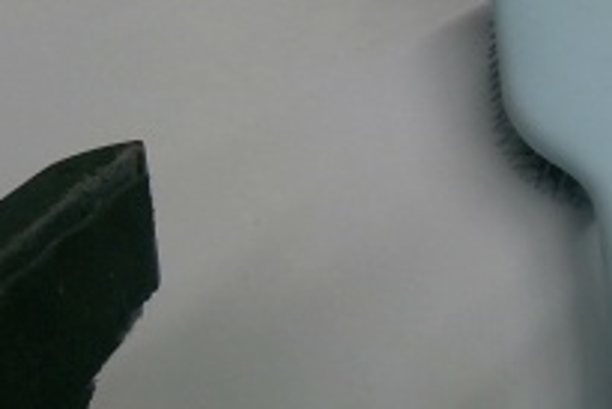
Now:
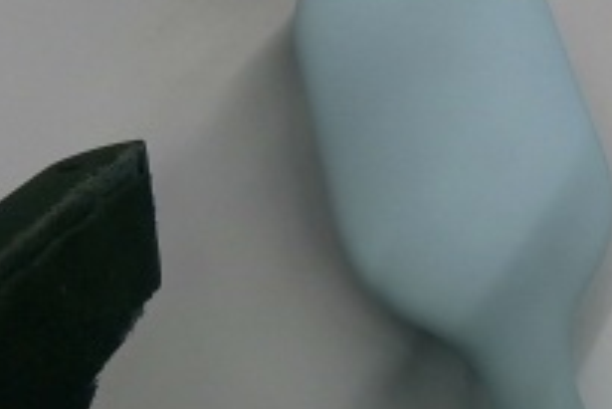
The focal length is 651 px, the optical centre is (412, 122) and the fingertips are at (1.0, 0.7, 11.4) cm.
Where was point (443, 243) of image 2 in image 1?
[576, 106]
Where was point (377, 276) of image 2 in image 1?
[528, 117]
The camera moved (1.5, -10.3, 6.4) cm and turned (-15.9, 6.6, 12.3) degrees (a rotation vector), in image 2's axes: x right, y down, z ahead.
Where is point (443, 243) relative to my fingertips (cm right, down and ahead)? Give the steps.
Match in image 1: (576, 106)
Lens distortion: small
Corrected for the turn = (576, 106) rotated by (15.9, -6.6, -12.3) degrees = (478, -106)
Parallax in y = -106 − 243 = -349 px
Pixels from centre = -106 − 122 = -228 px
Depth = (focal length × move down − pixels from centre × move ahead) ÷ parallax = (651 × (-10.3) − (-228) × 6.4) ÷ (-349) = (-6705.3 − (-1459.2)) ÷ (-349) = -5246.1 ÷ (-349) = 15.0 cm
Right of the camera = (x − centre x) × depth ÷ focal length = (443 − 412) × 15.0 ÷ 651 = 0.7 cm
Down from the camera = (y − centre y) × depth ÷ focal length = (243 − 122) × 15.0 ÷ 651 = 2.8 cm
From the fingertips = (right, down, depth) − fingertips = (0.7, 2.8, 15.0) − (1.0, 0.7, 11.4) = (-0.3, 2.1, 3.6) cm
Between the fingers? no
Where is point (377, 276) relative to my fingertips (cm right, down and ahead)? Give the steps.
Match in image 1: (528, 117)
Lens distortion: small
Corrected for the turn = (528, 117) rotated by (15.9, -6.6, -12.3) degrees = (432, -84)
Parallax in y = -84 − 276 = -360 px
Pixels from centre = -84 − 122 = -206 px
Depth = (focal length × move down − pixels from centre × move ahead) ÷ parallax = (651 × (-10.3) − (-206) × 6.4) ÷ (-360) = (-6705.3 − (-1318.4)) ÷ (-360) = -5386.9 ÷ (-360) = 15.0 cm
Right of the camera = (x − centre x) × depth ÷ focal length = (377 − 412) × 15.0 ÷ 651 = -0.8 cm
Down from the camera = (y − centre y) × depth ÷ focal length = (276 − 122) × 15.0 ÷ 651 = 3.5 cm
From the fingertips = (right, down, depth) − fingertips = (-0.8, 3.5, 15.0) − (1.0, 0.7, 11.4) = (-1.8, 2.8, 3.6) cm
Between the fingers? no
